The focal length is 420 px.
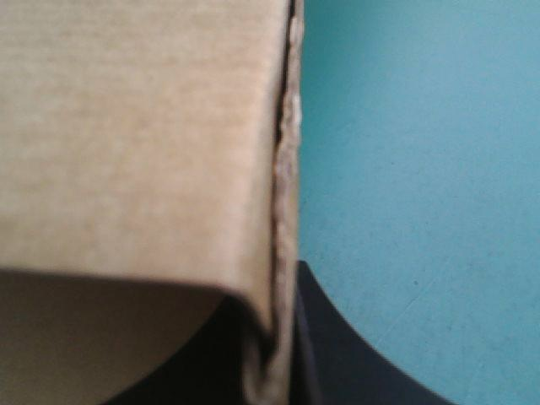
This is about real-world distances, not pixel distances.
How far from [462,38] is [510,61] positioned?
40 mm

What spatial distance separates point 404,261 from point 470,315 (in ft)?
0.14

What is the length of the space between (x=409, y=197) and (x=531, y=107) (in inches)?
4.72

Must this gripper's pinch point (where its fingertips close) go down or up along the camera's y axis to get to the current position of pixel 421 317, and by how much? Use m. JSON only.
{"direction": "down", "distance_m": 0.041}

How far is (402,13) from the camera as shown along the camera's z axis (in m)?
0.36

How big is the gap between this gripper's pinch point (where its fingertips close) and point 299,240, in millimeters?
133

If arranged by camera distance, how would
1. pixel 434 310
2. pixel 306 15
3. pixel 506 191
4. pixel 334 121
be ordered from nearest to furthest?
1. pixel 434 310
2. pixel 506 191
3. pixel 334 121
4. pixel 306 15

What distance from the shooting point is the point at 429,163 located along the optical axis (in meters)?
0.28

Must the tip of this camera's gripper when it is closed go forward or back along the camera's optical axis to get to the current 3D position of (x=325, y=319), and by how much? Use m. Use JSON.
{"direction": "back", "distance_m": 0.035}

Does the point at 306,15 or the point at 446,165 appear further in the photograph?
the point at 306,15

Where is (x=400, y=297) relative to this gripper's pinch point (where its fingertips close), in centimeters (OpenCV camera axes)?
(7.2, 3.2, 11.1)

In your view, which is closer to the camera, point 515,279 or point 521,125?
point 515,279

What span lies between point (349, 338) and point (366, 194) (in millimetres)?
195

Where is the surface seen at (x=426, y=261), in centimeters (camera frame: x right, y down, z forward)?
(9.1, 4.6, 24.4)

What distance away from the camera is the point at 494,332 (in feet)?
0.73

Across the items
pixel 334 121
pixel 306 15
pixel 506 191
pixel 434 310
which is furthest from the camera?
pixel 306 15

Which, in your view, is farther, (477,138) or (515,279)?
(477,138)

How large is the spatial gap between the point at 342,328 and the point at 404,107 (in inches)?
9.84

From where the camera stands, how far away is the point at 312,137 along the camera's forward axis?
295 millimetres

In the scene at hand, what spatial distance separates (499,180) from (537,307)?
0.08 metres

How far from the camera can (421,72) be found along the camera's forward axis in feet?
1.06

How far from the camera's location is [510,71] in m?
0.32

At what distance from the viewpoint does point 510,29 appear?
0.34m

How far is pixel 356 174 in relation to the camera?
0.28 metres

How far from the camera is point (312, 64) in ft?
1.09

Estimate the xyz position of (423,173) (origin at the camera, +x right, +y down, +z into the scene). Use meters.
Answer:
(0.101, -0.006, 0.275)

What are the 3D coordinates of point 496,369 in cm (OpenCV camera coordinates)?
(11.5, 9.5, 21.2)
